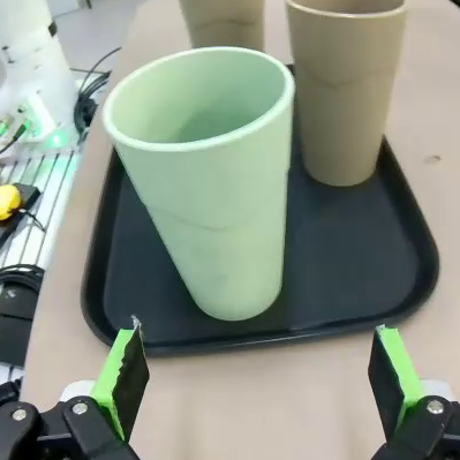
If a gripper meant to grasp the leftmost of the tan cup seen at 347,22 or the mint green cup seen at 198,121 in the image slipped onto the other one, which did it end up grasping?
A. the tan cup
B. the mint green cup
A
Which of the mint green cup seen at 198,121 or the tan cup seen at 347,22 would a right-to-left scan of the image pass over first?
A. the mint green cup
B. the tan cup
B
